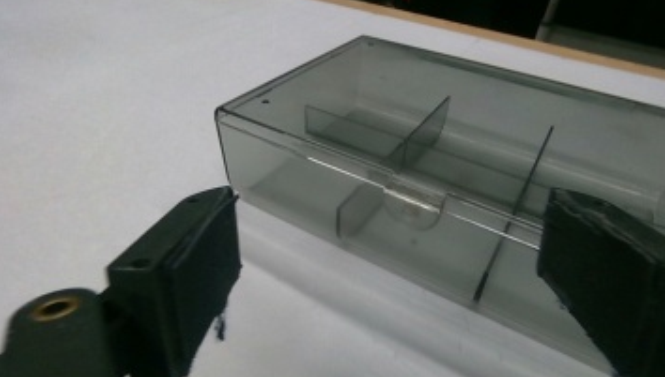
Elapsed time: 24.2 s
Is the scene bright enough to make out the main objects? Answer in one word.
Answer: Yes
Kindly provide the distance between the point at (209, 162) and the grey box at (485, 171). Report lengths in metres.
Answer: 0.149
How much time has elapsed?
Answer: 24.2 seconds
how far away is the point at (209, 162) from the camera in this shot
Report lengths in metres.
Answer: 0.225
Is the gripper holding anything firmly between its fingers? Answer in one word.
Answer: No
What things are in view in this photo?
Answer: A transparent grey box with internal dividers sits on a white surface, with two dark gripper fingers in front.
Looking at this photo, what's the depth of the point at (521, 21) (metres)?
Answer: 1.529
How far is the point at (376, 188) away from the point at (583, 117) (metres)?
Answer: 0.128
